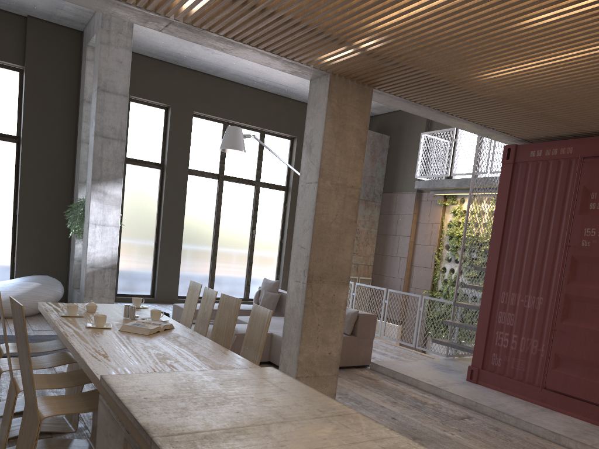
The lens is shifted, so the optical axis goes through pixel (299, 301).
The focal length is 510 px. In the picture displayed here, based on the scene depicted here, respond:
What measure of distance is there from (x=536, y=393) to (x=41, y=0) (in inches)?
375

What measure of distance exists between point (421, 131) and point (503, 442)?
867cm

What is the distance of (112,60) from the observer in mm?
8342

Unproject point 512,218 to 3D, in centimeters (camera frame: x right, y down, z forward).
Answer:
(267, -105, 644)

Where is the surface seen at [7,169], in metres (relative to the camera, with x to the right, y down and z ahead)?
(-5.40, -2.45, 9.50)

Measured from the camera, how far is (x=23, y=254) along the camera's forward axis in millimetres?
9573

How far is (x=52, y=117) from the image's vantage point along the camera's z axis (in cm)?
948

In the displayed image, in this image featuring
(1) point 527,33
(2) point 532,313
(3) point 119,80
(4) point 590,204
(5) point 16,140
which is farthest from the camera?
(5) point 16,140

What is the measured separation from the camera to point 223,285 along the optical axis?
1247 centimetres

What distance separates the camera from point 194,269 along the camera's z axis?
12001mm

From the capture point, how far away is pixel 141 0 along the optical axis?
3.62 m

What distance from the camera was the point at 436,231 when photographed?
11467mm

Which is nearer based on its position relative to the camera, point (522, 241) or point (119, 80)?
point (522, 241)

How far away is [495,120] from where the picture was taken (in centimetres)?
566

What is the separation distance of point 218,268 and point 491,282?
7231mm

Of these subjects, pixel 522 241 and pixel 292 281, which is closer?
pixel 292 281

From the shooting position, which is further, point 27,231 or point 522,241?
point 27,231

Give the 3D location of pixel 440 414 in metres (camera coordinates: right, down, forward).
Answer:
(1.54, 1.24, 5.61)

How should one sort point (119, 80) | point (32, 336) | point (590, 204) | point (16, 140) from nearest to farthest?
point (590, 204), point (32, 336), point (119, 80), point (16, 140)

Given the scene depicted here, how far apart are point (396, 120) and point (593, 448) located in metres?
9.62

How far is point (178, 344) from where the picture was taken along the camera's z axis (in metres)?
3.66

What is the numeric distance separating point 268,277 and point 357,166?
27.0ft

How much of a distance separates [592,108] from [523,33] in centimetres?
187
